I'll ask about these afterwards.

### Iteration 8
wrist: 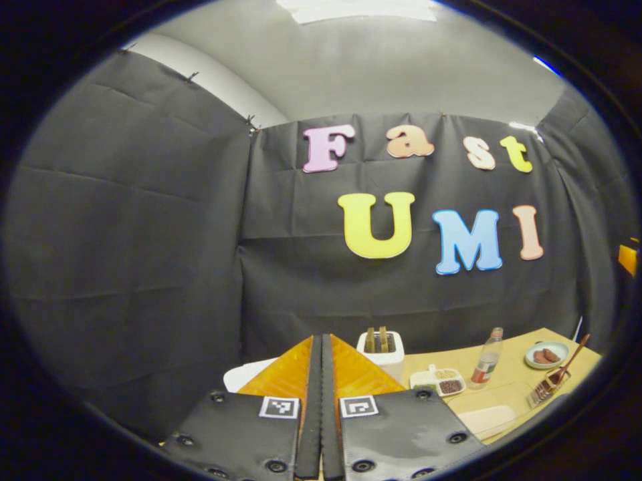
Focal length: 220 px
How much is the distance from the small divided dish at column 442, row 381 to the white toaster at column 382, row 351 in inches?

Around 10.2 in, point to point.


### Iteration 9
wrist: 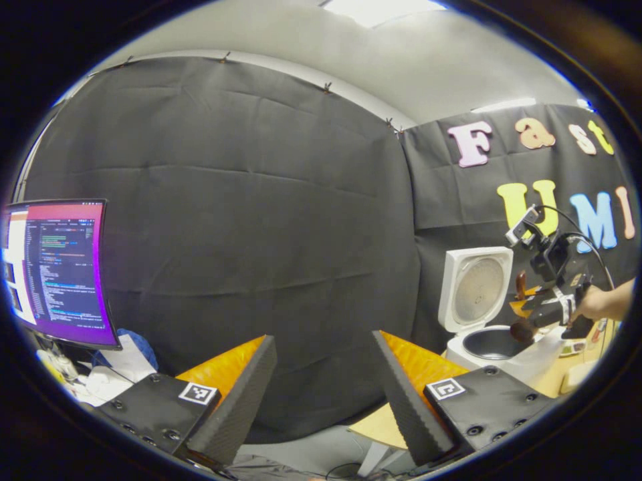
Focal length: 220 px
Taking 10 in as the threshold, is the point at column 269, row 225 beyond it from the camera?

Yes

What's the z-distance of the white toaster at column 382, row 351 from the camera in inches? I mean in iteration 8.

18.4 in, roughly.

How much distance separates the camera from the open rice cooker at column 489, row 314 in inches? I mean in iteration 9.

I'd estimate 17.6 in.

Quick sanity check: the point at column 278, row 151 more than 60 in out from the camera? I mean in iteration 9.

No

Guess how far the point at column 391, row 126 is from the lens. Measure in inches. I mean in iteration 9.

Approximately 48.7 in.

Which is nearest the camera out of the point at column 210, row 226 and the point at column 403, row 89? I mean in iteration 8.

It looks like the point at column 210, row 226 is nearer.

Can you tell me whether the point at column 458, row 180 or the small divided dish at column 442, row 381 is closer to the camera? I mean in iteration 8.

The small divided dish at column 442, row 381 is closer.

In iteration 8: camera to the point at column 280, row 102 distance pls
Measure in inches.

It's 92.0 in away.

